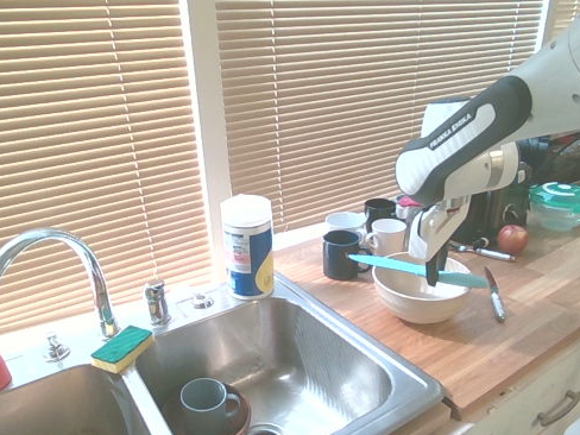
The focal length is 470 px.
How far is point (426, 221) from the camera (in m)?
0.776
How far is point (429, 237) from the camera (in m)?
0.778
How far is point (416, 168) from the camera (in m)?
0.660
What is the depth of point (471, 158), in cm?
58.5
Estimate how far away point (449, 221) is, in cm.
84.2
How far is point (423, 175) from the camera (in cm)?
65.2
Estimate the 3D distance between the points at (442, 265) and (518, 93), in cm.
46.1
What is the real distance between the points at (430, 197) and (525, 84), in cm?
20.2
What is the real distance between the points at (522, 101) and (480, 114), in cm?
5.0
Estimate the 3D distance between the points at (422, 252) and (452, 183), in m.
0.166
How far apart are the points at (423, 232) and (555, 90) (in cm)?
33.2
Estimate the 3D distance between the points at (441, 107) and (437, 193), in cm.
15.7
